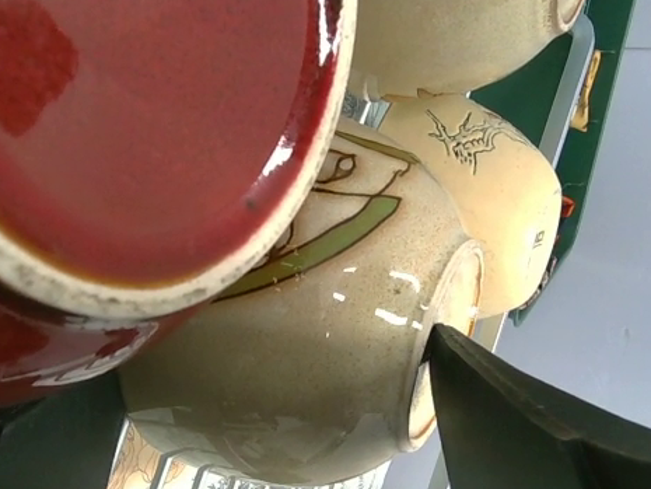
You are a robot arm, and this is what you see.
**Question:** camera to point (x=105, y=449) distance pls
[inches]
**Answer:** 4 inches

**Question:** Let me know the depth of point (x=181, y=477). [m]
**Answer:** 0.24 metres

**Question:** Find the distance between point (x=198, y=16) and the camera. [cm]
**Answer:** 5 centimetres

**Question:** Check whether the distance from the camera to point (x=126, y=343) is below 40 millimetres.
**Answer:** no

